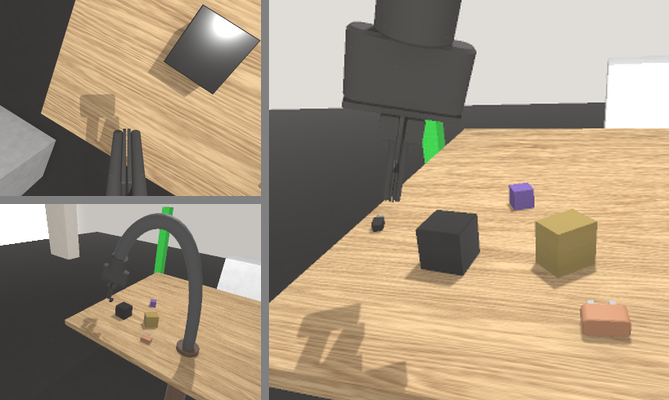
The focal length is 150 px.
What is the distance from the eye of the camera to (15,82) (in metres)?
1.133

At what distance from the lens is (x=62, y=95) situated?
0.854 ft

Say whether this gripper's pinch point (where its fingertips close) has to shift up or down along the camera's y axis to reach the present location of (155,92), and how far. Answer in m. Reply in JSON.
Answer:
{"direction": "up", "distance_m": 0.038}

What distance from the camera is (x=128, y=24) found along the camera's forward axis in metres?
0.208

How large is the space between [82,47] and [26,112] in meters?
1.218

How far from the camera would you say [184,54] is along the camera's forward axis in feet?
0.479

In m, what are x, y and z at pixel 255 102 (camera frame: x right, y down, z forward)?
(0.161, 0.006, 0.193)

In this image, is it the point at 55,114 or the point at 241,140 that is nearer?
the point at 241,140

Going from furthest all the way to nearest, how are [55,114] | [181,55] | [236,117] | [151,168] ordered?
1. [55,114]
2. [151,168]
3. [236,117]
4. [181,55]

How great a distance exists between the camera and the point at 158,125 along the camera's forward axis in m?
0.231

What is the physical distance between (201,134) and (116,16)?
20.8cm

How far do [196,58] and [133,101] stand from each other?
114mm

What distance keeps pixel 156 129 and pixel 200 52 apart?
132 millimetres

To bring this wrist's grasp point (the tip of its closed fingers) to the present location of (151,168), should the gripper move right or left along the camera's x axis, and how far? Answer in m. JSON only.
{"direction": "right", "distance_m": 0.037}

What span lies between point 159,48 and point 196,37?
7.0cm

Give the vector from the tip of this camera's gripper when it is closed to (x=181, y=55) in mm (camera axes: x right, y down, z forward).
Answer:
(52, -72, 43)

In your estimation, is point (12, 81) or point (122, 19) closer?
point (122, 19)

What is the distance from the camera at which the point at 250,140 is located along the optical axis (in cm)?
20.5

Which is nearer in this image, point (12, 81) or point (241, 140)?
point (241, 140)

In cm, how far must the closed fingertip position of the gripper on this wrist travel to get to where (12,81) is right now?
137.8

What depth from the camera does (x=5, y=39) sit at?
1066 mm

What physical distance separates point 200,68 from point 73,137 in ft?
3.754

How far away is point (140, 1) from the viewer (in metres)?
0.198

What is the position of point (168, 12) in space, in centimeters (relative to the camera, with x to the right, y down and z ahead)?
(4.9, -11.0, 19.3)

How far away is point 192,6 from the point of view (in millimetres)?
186

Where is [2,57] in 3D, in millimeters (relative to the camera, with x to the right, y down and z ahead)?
(-941, -302, 1106)

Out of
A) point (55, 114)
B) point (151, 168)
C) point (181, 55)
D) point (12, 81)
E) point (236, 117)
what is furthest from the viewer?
point (12, 81)
